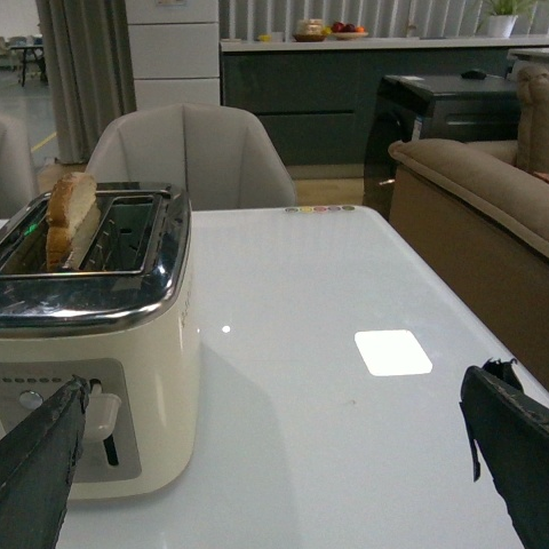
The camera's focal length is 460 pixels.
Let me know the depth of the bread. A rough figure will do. 34 cm
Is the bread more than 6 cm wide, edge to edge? no
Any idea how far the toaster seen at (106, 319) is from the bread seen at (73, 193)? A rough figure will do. 13 cm
